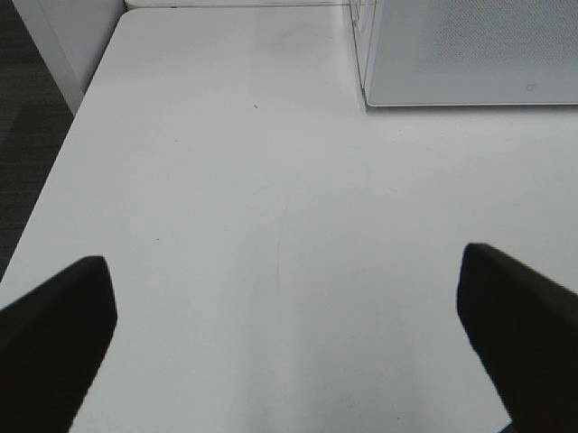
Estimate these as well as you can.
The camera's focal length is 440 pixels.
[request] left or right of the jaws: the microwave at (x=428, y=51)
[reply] Right
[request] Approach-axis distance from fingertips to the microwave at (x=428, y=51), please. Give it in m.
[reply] 0.374 m
